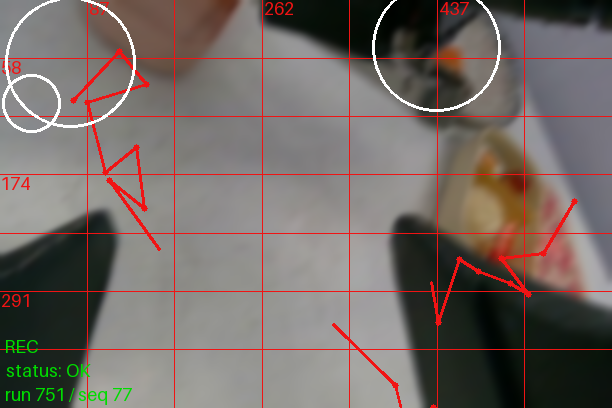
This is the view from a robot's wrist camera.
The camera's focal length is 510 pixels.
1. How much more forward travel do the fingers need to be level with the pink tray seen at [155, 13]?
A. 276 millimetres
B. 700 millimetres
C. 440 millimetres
A
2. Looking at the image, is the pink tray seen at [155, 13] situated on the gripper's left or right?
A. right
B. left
B
